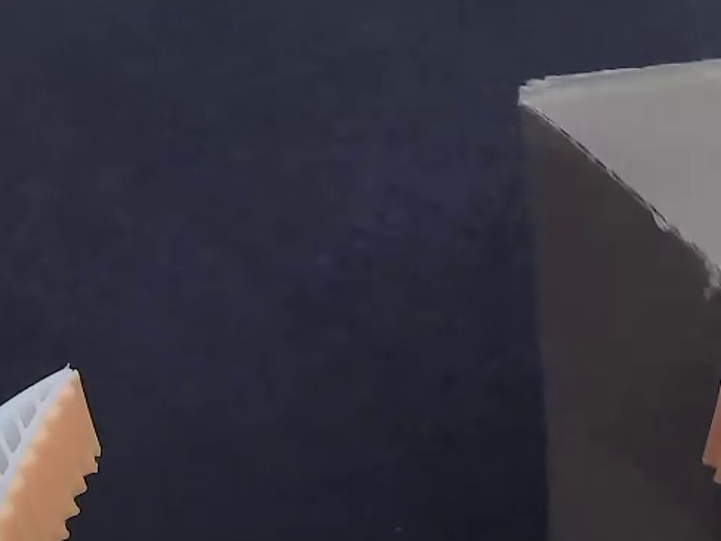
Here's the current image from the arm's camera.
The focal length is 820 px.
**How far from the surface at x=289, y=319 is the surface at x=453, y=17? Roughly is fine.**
19cm.

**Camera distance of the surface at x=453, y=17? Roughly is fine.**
41cm.

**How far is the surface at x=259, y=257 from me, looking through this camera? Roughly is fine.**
34cm.

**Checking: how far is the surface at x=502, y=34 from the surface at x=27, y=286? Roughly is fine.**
27cm.

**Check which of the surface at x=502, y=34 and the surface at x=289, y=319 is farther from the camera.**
The surface at x=502, y=34.

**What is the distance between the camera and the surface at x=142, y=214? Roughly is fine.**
34cm.

